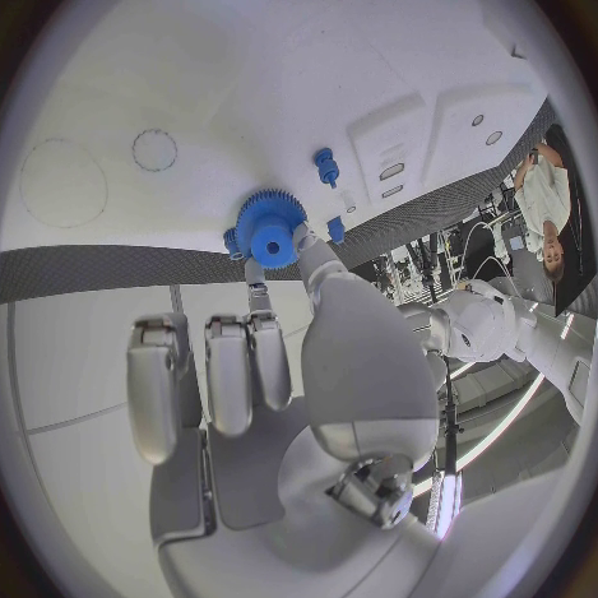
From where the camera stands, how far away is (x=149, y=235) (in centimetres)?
10.7

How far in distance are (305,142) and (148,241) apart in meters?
0.14

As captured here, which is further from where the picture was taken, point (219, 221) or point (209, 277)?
point (209, 277)

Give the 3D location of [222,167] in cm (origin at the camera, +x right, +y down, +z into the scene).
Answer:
(-4.6, -6.4, 8.7)

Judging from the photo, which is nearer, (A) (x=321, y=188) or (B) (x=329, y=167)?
(B) (x=329, y=167)

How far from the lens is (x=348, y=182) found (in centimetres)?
14.1

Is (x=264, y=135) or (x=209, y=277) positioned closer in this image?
(x=264, y=135)

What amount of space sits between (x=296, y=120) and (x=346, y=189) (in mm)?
90

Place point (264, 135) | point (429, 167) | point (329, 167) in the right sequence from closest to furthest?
point (264, 135) → point (329, 167) → point (429, 167)

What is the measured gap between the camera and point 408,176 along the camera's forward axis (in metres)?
0.14

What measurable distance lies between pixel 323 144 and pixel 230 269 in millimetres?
217

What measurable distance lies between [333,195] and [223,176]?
10.5 centimetres

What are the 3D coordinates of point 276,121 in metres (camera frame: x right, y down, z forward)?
(-0.012, -0.074, 0.071)

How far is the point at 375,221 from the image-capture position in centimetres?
26.4

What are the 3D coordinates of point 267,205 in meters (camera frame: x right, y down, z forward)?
(-0.024, -0.056, 0.121)

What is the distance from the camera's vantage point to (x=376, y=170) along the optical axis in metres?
0.12

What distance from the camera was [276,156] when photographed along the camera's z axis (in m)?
0.09

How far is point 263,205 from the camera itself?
0.394ft

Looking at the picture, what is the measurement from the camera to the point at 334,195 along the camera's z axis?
0.16 meters

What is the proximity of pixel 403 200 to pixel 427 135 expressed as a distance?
119 mm

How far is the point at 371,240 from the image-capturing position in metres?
0.37

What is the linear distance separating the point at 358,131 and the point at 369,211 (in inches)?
5.38

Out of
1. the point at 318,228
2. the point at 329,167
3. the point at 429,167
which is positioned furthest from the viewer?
the point at 318,228
